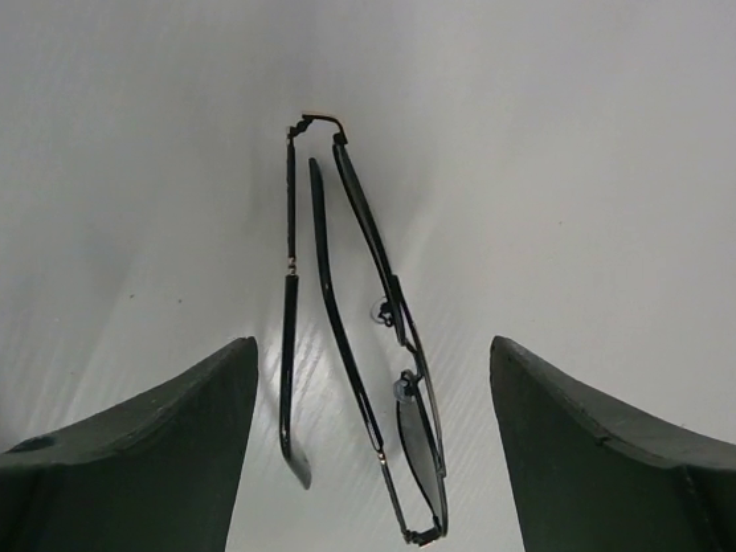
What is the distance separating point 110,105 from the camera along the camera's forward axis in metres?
0.16

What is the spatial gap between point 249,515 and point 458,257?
0.430ft

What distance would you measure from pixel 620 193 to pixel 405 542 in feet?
0.59

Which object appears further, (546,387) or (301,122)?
(301,122)

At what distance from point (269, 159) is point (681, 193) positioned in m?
0.18

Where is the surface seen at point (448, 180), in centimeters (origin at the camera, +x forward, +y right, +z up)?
(19.6, 3.0, 3.6)

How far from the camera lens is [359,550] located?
0.22m

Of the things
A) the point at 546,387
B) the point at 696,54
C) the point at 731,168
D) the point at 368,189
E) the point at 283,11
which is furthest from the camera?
the point at 731,168

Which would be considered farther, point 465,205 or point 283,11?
point 465,205

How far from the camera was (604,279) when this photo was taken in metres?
0.23

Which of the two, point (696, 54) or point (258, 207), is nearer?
point (258, 207)

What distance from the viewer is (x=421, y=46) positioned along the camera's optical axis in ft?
0.60

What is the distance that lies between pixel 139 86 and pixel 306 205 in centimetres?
6.3

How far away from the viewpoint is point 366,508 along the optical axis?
0.712 feet

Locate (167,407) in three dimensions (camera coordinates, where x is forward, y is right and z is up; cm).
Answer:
(9.2, -3.6, -2.4)

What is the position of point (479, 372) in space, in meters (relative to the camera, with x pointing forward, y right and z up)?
(0.220, 0.048, -0.041)

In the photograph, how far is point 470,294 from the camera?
0.689 feet

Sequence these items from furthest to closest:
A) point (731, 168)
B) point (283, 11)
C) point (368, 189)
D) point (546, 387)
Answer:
point (731, 168)
point (368, 189)
point (283, 11)
point (546, 387)

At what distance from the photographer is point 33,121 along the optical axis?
0.498 feet

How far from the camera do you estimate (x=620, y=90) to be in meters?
0.21

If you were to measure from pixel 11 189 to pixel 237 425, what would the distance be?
3.95 inches

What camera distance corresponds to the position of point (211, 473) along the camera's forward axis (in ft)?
0.35
